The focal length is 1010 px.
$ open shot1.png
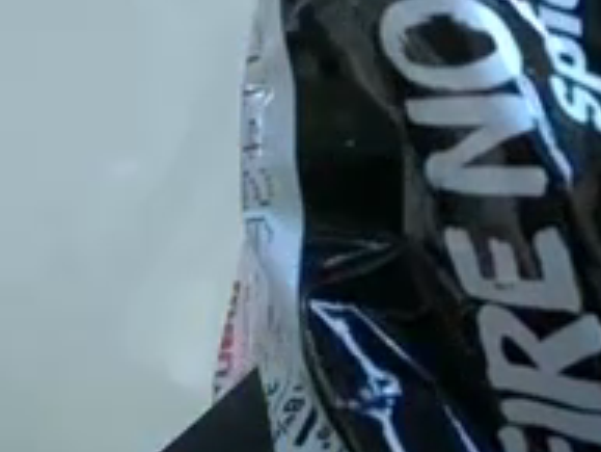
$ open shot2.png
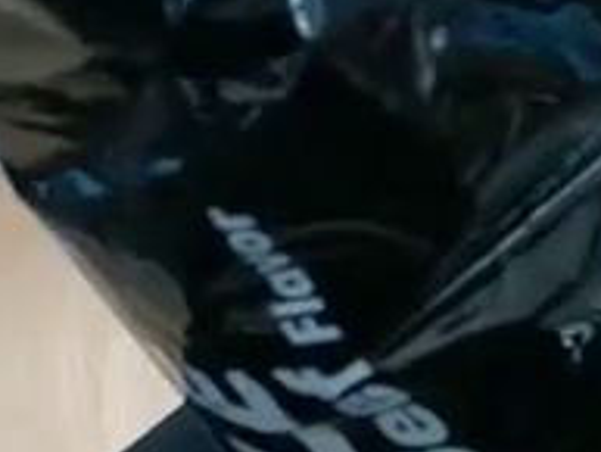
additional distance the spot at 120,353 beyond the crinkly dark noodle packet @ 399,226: 21.9 centimeters
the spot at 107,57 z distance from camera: 5.4 centimeters
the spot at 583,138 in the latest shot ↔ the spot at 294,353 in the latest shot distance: 2.1 centimeters
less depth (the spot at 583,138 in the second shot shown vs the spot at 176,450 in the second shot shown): the spot at 583,138 in the second shot shown
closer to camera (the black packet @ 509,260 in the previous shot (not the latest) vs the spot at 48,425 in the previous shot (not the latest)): the black packet @ 509,260 in the previous shot (not the latest)
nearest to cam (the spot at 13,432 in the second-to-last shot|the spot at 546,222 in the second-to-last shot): the spot at 546,222 in the second-to-last shot
